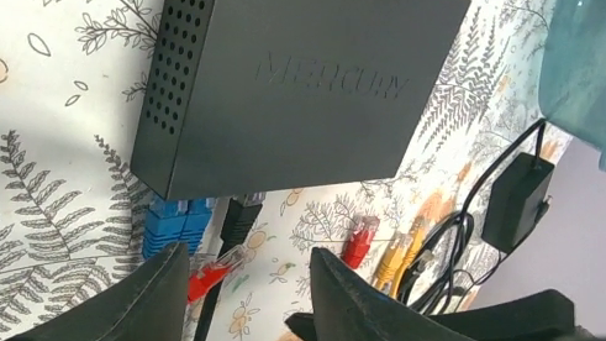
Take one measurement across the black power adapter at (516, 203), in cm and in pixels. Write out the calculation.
True span ≈ 11.4 cm
Edges: (495, 248), (539, 158)
Span in the image = sqrt((539 - 495)^2 + (248 - 158)^2) = 100 px
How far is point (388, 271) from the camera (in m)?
0.389
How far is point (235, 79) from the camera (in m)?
0.158
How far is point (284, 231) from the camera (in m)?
0.271
